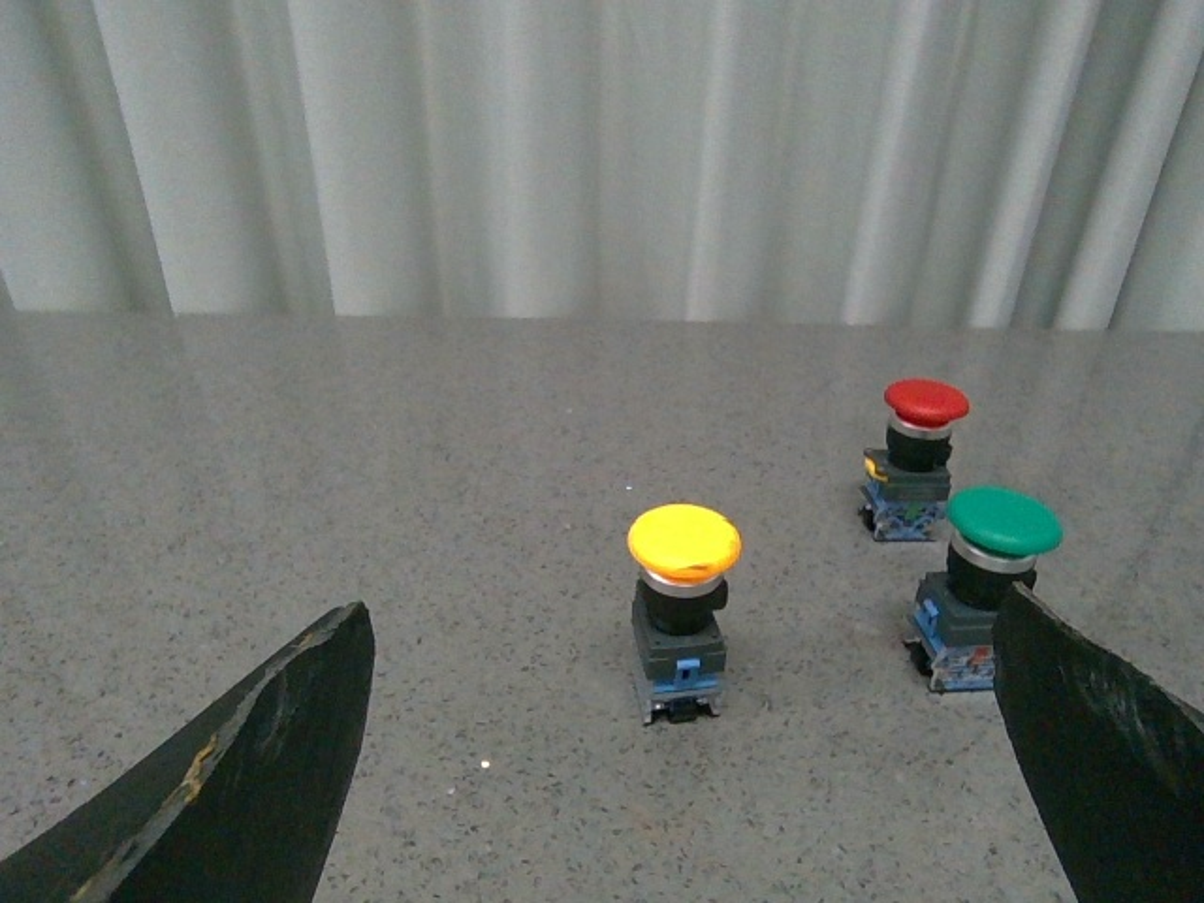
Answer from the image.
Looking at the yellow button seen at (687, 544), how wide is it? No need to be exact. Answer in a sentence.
Measured across, the yellow button seen at (687, 544) comes to 4cm.

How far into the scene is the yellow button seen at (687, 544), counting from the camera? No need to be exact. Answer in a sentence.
The depth of the yellow button seen at (687, 544) is 25cm.

